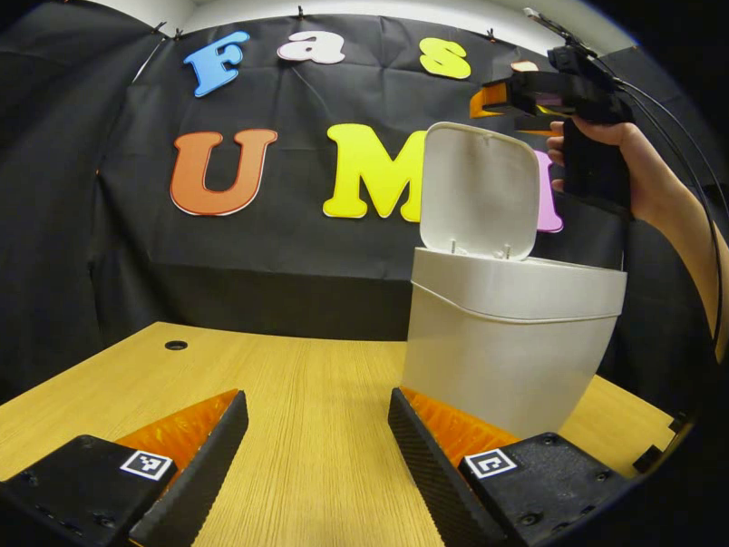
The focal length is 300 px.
In terms of distance to the camera, between pixel (111, 125) and the bin located at (507, 344) the larger belongs to pixel (111, 125).
The nearer to the camera, of pixel (359, 137) and the wooden desk located at (307, 416), is the wooden desk located at (307, 416).
Seen from the camera, pixel (508, 324) lies at a depth of 17.7 cm.
In camera coordinates, pixel (283, 441) has a depth of 28.3 cm.
The Euclidean distance from the bin located at (507, 344) to the wooden desk located at (307, 416) measures 29.2 cm.
Looking through the camera, pixel (132, 454) is about 5.2 cm away.
Pixel (398, 128) sits deeper in the scene than pixel (140, 446), by 61.9 cm.
